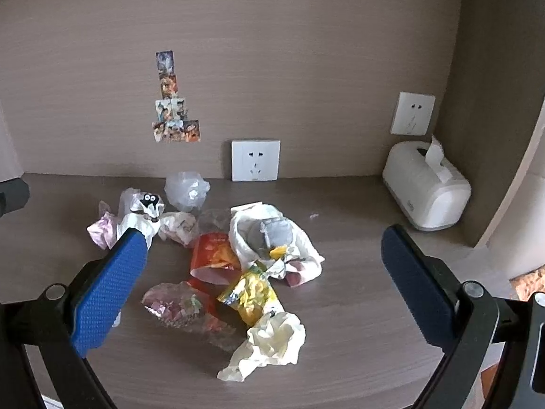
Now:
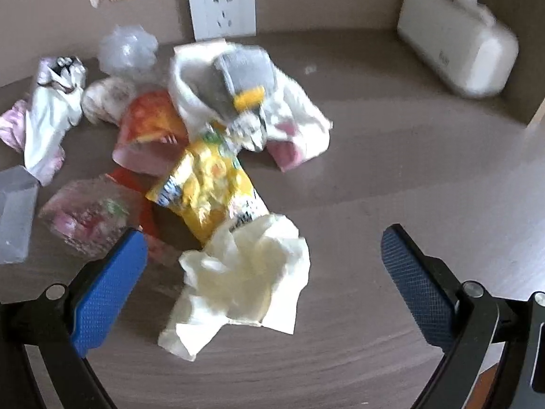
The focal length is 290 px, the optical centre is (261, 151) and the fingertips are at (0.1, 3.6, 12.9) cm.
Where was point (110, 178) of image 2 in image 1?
[188, 284]
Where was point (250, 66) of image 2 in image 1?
[279, 231]
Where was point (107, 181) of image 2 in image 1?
[187, 286]
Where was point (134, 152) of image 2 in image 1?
[203, 270]
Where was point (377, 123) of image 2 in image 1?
[354, 257]
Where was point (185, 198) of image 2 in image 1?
[240, 301]
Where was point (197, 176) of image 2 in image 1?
[247, 290]
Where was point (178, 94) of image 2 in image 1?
[235, 241]
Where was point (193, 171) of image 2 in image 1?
[245, 287]
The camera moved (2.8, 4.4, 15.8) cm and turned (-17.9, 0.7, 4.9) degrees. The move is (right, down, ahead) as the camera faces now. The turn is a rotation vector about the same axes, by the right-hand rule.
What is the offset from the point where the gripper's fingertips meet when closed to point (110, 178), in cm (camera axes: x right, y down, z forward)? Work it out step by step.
Same point in image 1: (188, 284)
Lens distortion: too large to triangulate
Depth ≈ 19.3 cm
Right of the camera ≈ -11.2 cm
Down from the camera ≈ 2.0 cm
Offset = (right, down, depth) - fingertips = (-11.2, 2.0, 19.3) - (0.1, 3.6, 12.9) = (-11.3, -1.6, 6.4) cm
If I closed now, would that point be between the fingertips? no
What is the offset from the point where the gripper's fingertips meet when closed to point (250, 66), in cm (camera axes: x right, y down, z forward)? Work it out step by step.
Same point in image 1: (279, 231)
Lens distortion: too large to triangulate
Depth ≈ 19.1 cm
Right of the camera = (x - centre x) * depth / focal length = (250 - 261) * 19.1 / 290 = -0.7 cm
Down from the camera = (y - centre y) * depth / focal length = (66 - 151) * 19.1 / 290 = -5.6 cm
Offset = (right, down, depth) - fingertips = (-0.7, -5.6, 19.1) - (0.1, 3.6, 12.9) = (-0.8, -9.2, 6.2) cm
If I closed now, would that point be between the fingertips? no
